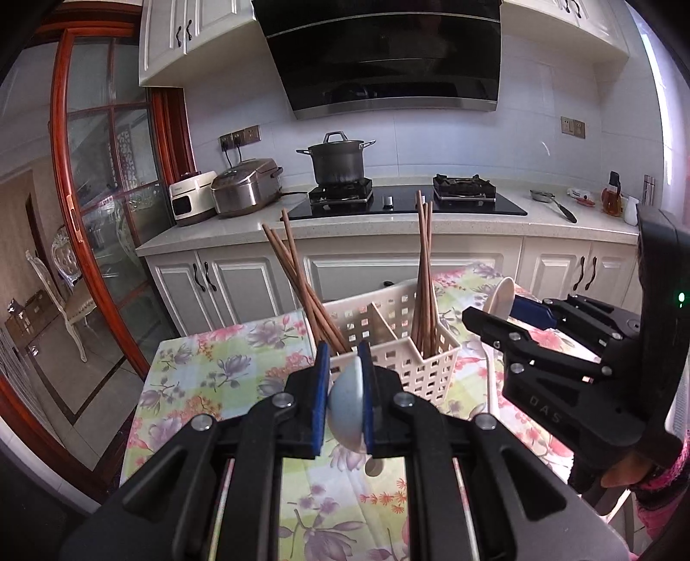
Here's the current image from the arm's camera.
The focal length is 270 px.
**Where along the depth axis is the spot at pixel (430, 68), counting from the camera? Report lengths in millimeters.**
749 mm from the camera.

**So which is further, the spot at pixel (393, 323) or the spot at pixel (123, 238)?**
I'd go with the spot at pixel (123, 238).

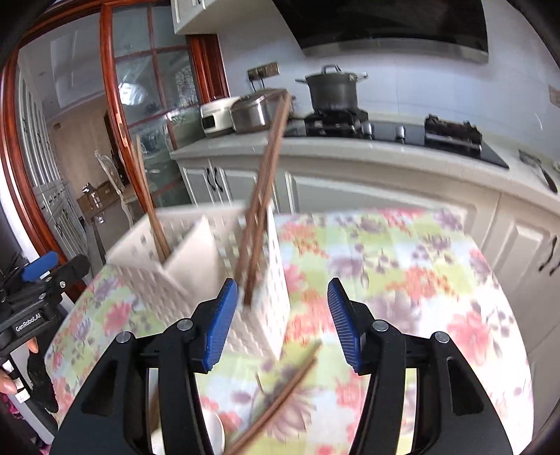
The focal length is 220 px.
**Where along the depth axis is the spot at pixel (142, 113), counting from the camera? Report lengths in millimeters.**
1030 mm from the camera.

**So which is further, the spot at pixel (338, 381) or the spot at pixel (427, 203)?**
I'd go with the spot at pixel (427, 203).

